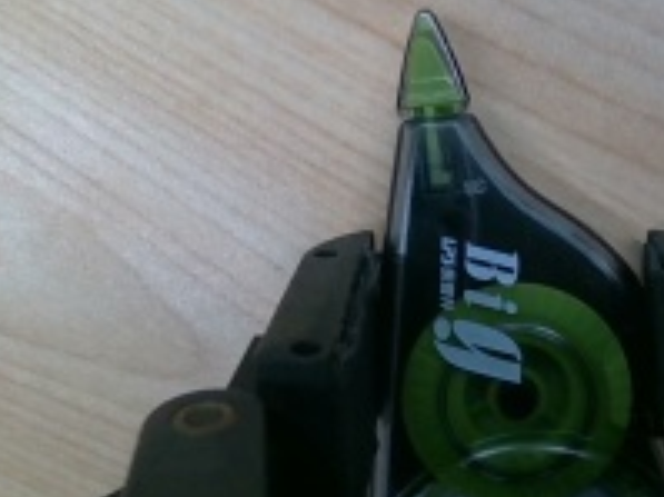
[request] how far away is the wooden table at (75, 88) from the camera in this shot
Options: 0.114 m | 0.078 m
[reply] 0.114 m
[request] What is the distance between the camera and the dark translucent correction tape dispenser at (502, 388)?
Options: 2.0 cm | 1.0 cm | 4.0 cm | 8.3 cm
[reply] 8.3 cm
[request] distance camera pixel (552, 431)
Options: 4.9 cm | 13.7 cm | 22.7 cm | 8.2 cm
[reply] 8.2 cm
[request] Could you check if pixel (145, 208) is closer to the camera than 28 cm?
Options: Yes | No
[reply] Yes
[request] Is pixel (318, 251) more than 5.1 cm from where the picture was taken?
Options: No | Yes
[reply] Yes
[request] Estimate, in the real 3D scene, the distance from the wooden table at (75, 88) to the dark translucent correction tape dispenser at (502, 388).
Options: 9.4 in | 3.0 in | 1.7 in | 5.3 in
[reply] 3.0 in
